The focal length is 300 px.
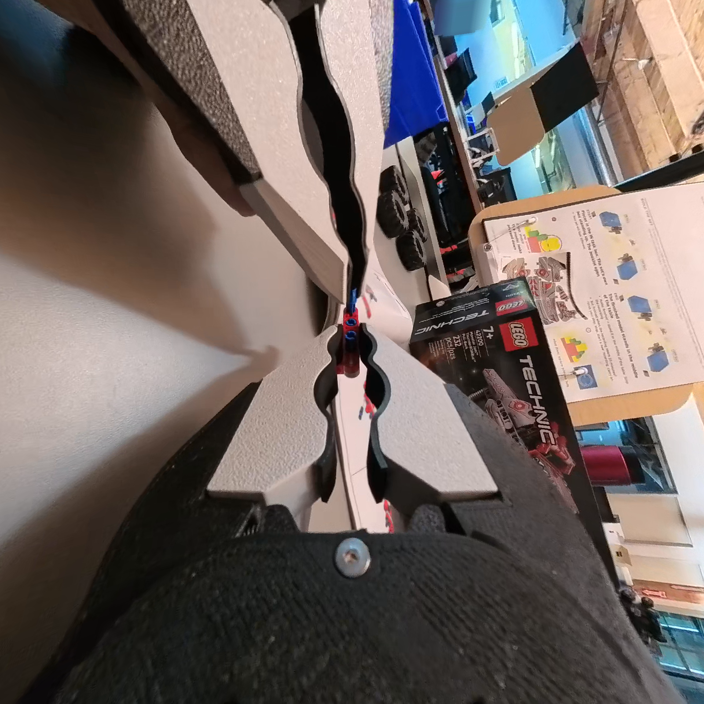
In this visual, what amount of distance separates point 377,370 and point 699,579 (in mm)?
8133

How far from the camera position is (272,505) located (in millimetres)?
60

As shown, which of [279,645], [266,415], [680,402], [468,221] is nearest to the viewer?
[279,645]

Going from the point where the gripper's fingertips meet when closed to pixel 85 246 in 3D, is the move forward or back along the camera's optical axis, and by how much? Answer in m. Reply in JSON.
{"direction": "back", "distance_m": 0.043}

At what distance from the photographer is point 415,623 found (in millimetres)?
43

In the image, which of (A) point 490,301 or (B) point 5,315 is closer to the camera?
(B) point 5,315

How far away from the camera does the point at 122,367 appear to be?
11.0 centimetres

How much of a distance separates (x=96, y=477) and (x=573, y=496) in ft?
1.170

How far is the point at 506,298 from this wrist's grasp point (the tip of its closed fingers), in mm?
260

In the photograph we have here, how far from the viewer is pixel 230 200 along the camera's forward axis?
0.121m

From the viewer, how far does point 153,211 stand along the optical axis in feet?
0.439

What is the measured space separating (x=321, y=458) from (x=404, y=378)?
0.039m

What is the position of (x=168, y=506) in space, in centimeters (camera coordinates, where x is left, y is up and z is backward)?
(3.8, -3.2, -6.1)

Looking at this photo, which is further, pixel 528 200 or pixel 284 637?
pixel 528 200

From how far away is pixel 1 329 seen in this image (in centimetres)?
8.7

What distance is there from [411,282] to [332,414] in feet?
0.967

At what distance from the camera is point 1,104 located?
0.099 meters

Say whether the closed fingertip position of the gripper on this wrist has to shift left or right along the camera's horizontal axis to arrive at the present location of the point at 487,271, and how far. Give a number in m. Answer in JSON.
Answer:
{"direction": "right", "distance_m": 0.196}

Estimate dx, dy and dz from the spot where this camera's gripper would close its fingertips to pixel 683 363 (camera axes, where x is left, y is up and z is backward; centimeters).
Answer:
(-44.4, -2.9, -24.3)

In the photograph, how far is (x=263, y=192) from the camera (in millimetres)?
91

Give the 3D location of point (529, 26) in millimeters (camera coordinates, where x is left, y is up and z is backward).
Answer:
(-2802, 5137, -4668)

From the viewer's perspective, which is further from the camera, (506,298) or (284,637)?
(506,298)

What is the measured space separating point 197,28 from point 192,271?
93mm

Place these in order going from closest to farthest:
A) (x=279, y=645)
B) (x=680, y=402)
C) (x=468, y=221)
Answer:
(x=279, y=645) < (x=680, y=402) < (x=468, y=221)

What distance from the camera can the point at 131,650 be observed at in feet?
0.132

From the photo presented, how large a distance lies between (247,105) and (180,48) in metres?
0.017

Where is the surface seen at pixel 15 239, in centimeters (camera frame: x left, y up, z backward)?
(10.7, 3.6, -9.4)
